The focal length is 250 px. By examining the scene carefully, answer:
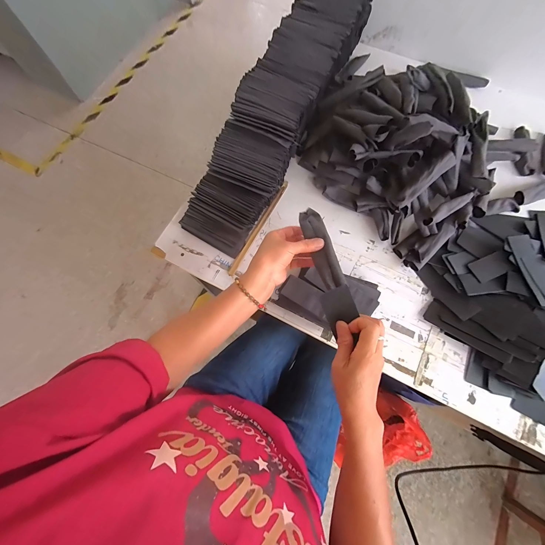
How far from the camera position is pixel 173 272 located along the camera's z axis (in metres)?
1.37

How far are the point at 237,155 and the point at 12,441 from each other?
0.54m

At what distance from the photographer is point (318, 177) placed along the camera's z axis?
2.089 feet

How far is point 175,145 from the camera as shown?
5.962ft

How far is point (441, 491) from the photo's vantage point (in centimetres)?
107.6

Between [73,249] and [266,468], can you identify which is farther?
[73,249]

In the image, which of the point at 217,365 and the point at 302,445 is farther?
the point at 217,365

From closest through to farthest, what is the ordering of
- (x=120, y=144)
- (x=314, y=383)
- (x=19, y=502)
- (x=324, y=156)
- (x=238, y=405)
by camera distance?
(x=19, y=502) < (x=238, y=405) < (x=314, y=383) < (x=324, y=156) < (x=120, y=144)

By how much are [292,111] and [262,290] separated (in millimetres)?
402

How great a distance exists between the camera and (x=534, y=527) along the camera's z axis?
3.141ft

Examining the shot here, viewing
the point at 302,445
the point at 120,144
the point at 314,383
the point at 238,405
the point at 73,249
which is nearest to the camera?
the point at 238,405

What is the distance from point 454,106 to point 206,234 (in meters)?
0.58

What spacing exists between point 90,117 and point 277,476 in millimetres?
2372

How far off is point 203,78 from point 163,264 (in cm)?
150.2

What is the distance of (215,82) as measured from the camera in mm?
1896

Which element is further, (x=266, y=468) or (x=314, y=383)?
(x=314, y=383)

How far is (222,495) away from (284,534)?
0.07 metres

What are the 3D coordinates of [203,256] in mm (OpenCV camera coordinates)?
(-157, -37, 573)

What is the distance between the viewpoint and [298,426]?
519 millimetres

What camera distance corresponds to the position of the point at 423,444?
89.7 cm

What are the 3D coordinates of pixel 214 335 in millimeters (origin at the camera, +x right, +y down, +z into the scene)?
(-86, 94, 377)

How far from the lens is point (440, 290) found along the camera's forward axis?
0.53 metres

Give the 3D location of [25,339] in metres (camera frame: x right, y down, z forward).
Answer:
(-1.344, 0.364, 1.377)
